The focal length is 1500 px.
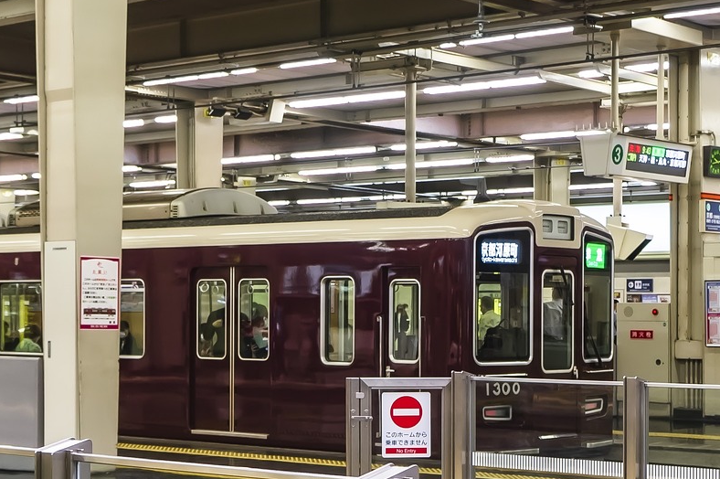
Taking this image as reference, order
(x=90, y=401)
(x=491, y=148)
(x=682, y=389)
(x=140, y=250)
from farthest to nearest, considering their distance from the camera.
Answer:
1. (x=491, y=148)
2. (x=140, y=250)
3. (x=90, y=401)
4. (x=682, y=389)

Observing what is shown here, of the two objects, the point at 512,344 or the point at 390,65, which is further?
the point at 390,65

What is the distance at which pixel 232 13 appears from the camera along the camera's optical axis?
20876 millimetres

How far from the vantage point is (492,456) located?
26.6 feet

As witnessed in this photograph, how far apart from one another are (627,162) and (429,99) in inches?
383

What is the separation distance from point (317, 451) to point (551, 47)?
990cm

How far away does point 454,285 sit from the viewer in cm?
1400

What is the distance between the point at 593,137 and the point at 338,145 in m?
15.4

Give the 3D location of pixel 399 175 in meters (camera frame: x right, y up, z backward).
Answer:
(1.03, 1.63, -38.96)

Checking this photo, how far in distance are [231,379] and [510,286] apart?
9.95ft

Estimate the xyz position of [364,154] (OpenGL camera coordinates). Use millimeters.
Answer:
(95, 1932, -34350)

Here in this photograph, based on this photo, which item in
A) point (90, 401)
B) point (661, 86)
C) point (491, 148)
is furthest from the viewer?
point (491, 148)

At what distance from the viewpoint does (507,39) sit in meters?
21.2

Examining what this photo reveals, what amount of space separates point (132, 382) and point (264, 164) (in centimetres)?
2120

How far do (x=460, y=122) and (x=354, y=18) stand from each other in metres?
11.2

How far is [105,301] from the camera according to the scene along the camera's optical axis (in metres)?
13.5

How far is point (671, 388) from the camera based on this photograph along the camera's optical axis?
8383mm

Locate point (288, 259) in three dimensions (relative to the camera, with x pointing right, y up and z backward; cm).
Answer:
(-71, -20, -1487)

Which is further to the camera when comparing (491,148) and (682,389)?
(491,148)

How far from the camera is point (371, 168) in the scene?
37.6 m

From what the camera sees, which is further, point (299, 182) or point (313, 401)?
point (299, 182)

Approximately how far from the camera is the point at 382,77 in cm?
2473

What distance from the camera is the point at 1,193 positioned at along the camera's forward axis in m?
44.9
